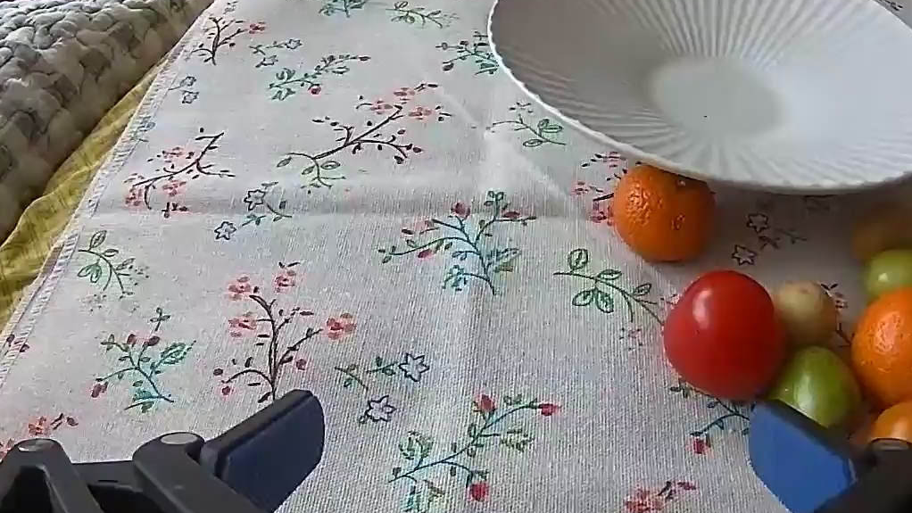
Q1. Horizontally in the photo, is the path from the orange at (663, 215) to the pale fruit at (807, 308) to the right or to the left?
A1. right

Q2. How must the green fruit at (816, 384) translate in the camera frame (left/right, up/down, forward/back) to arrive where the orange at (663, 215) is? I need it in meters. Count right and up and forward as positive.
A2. [-0.038, 0.051, 0.045]

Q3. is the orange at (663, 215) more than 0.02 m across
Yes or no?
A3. yes

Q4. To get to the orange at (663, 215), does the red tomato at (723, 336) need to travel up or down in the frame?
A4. up

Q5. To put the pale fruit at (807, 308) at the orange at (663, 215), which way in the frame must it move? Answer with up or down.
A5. up

